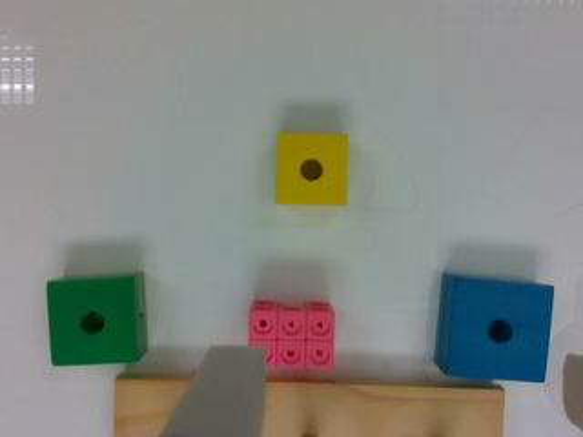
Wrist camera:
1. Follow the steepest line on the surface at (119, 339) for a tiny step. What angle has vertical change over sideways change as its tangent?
About 0°.
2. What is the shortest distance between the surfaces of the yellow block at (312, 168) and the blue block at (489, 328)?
About 92 millimeters.
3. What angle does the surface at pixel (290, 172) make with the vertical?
About 87°.
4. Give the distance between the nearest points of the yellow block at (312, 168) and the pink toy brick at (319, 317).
About 71 millimeters.
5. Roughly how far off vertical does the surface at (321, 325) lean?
About 87°.
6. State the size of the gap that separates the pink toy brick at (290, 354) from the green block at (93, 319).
About 94 millimeters.
